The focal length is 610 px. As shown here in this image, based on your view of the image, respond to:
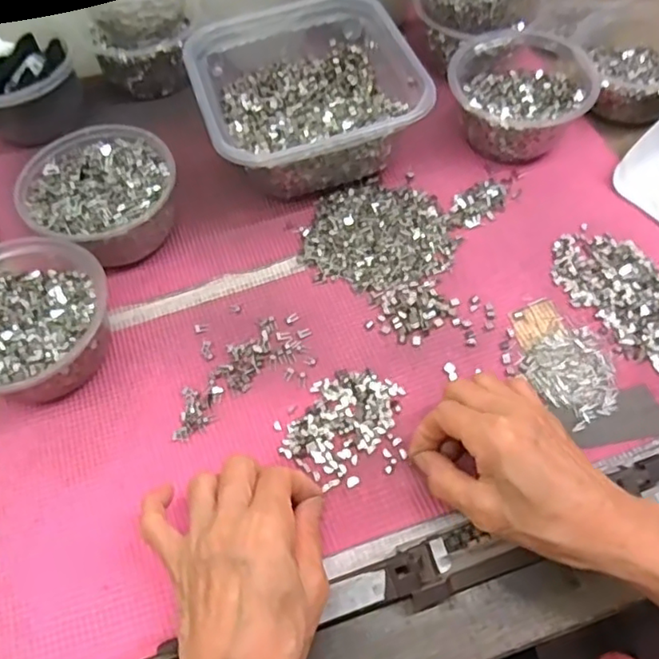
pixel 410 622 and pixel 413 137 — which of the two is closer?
pixel 410 622

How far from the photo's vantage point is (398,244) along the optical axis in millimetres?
466

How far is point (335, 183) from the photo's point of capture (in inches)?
19.56

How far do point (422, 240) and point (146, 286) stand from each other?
21.7 cm

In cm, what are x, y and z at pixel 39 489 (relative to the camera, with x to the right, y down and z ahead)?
(-18.6, 10.2, 39.5)

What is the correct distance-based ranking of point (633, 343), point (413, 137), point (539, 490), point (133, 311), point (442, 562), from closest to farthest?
point (539, 490), point (442, 562), point (633, 343), point (133, 311), point (413, 137)

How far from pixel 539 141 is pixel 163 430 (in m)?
0.36

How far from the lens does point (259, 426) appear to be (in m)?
0.41

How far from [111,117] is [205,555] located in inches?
17.21

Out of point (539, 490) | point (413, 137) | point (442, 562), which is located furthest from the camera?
point (413, 137)

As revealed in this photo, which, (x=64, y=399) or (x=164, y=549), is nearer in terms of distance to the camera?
(x=164, y=549)

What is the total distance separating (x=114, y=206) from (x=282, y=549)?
10.77 inches

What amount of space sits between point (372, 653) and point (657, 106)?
483mm

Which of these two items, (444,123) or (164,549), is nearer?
(164,549)

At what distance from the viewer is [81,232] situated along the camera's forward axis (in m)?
0.43

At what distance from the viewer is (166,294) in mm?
467

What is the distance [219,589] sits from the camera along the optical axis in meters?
0.30

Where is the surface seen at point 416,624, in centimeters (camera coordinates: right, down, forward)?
(5.0, 16.9, 35.0)

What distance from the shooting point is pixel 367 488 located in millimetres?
381

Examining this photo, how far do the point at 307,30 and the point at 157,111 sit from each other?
159 millimetres

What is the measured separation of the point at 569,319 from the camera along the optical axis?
1.411ft

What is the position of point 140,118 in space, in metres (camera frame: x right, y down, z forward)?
(-0.177, -0.198, 0.569)

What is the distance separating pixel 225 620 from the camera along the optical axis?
0.29 m
